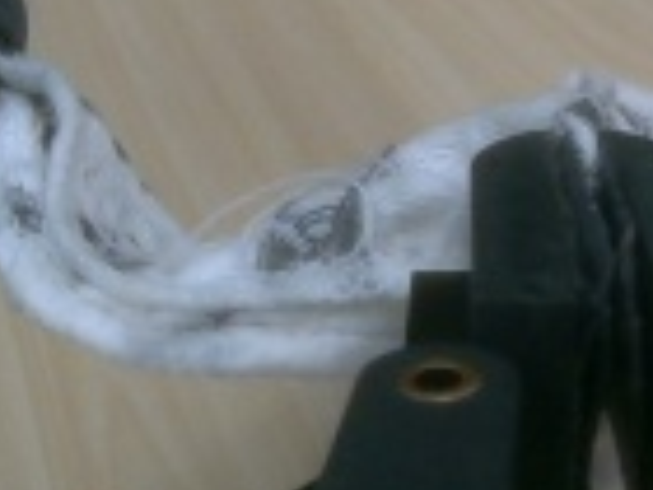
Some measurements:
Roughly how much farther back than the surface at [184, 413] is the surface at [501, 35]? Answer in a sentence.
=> The surface at [501, 35] sits 73 mm further back.
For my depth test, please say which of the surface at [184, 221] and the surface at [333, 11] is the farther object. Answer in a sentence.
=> I think the surface at [333, 11].
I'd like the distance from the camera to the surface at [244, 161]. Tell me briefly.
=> 345 mm from the camera.
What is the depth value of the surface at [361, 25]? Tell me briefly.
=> Depth: 379 mm.
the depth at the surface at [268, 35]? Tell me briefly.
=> Maybe 385 mm.
